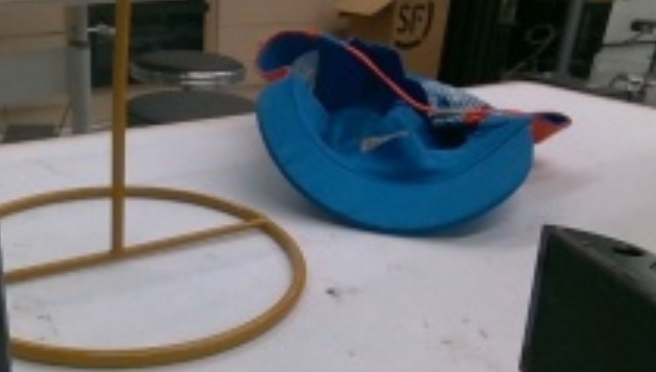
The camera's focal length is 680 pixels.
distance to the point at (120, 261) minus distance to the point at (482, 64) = -52 inches
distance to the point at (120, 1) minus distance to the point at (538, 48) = -145 inches
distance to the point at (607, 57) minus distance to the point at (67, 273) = 169 inches
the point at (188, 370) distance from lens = 9 inches
